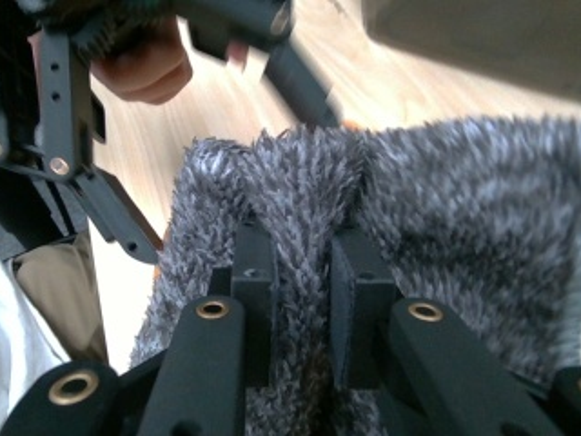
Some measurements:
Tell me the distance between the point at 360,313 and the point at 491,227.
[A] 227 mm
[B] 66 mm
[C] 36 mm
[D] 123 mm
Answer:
[C] 36 mm
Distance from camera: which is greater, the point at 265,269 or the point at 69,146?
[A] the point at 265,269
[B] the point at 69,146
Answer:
[B] the point at 69,146
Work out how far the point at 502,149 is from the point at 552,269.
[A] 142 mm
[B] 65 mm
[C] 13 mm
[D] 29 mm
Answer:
[D] 29 mm
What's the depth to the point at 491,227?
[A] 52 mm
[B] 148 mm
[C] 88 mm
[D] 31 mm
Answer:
[C] 88 mm
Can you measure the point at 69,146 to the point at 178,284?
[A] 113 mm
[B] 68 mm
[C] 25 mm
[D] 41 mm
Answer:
[B] 68 mm
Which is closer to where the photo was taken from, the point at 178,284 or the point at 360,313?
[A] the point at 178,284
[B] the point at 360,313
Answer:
[B] the point at 360,313
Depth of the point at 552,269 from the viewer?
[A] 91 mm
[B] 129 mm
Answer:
[A] 91 mm
